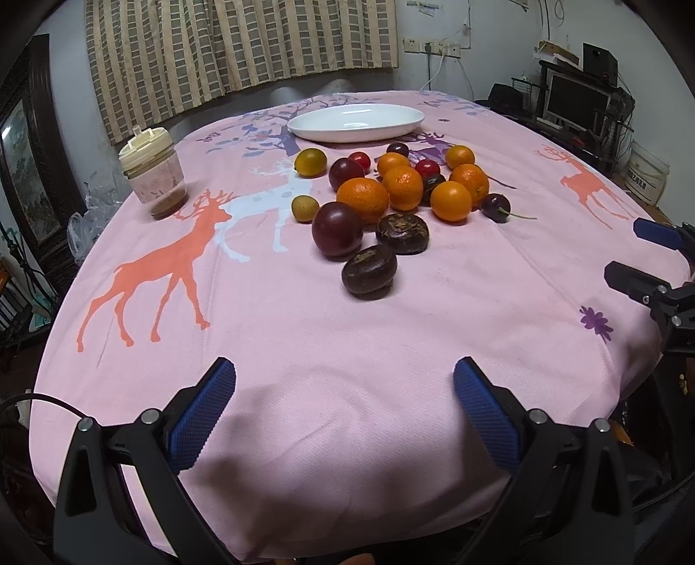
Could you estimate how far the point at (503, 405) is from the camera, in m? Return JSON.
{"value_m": 0.071}
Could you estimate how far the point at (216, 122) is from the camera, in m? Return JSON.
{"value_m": 0.656}
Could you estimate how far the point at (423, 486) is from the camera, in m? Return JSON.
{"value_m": 0.091}
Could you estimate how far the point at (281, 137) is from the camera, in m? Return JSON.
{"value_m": 0.451}
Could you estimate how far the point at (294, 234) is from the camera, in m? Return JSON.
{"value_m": 0.235}
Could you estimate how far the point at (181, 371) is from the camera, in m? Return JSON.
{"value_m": 0.152}
